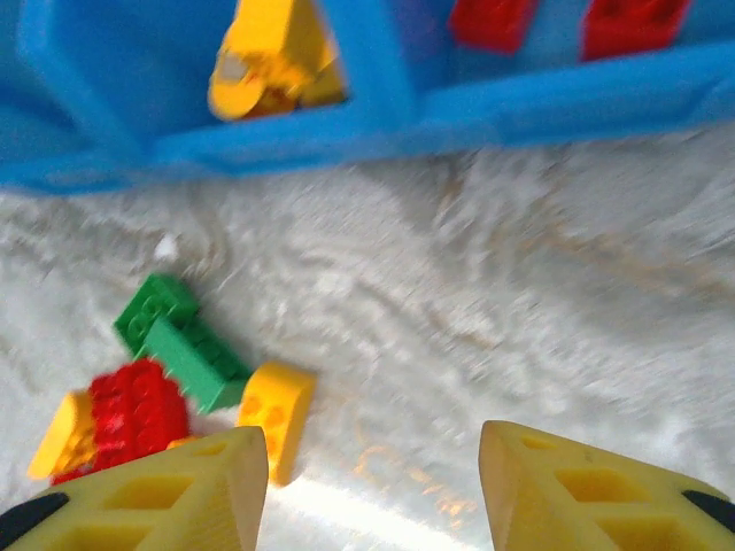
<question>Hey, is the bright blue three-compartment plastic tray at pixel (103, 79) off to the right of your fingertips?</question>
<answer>No</answer>
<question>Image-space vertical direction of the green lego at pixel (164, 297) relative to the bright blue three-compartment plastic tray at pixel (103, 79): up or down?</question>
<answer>Down</answer>
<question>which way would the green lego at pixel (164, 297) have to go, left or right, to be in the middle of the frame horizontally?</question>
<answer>Right</answer>
